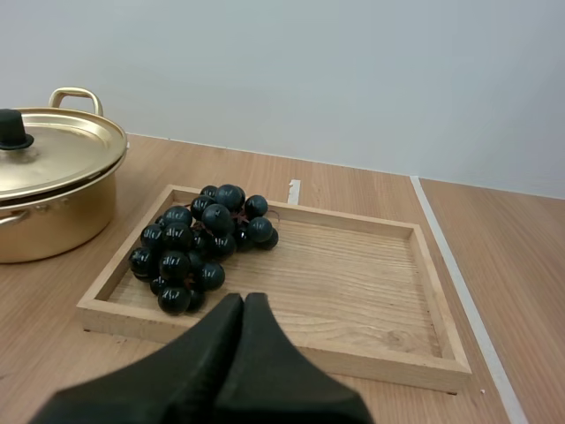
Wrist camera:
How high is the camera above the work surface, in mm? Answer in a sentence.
It's 219 mm up.
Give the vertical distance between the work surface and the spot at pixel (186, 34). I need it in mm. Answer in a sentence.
Its height is 141 mm.
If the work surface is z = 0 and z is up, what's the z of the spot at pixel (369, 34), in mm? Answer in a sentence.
It's 168 mm up.
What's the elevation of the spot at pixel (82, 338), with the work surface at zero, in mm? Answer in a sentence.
It's 0 mm up.
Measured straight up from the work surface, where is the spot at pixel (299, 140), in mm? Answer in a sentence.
It's 28 mm up.
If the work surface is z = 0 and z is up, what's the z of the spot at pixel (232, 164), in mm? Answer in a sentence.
It's 0 mm up.
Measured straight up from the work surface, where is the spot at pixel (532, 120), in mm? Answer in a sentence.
Its height is 101 mm.
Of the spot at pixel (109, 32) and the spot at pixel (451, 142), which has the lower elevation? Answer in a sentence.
It's the spot at pixel (451, 142).
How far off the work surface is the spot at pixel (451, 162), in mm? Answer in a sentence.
It's 30 mm up.
